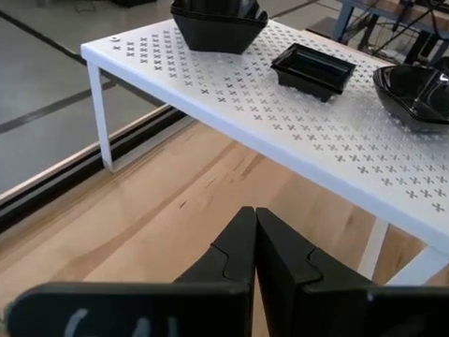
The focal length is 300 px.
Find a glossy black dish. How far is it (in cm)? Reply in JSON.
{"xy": [313, 71], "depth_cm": 26.5}
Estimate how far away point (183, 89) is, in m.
0.23
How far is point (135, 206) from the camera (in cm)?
33.1
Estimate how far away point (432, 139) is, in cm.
23.7
